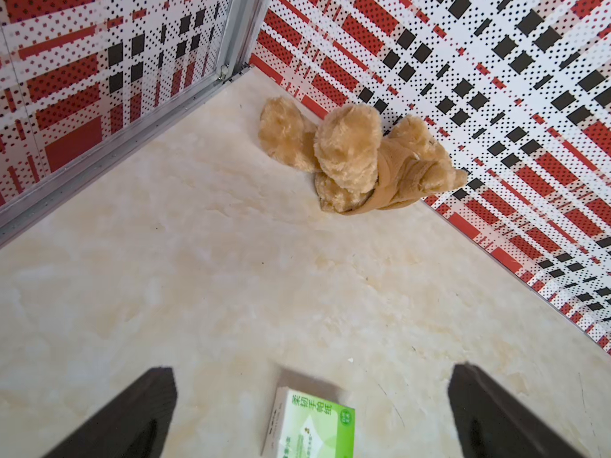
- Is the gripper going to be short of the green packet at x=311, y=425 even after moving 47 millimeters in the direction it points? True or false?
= true
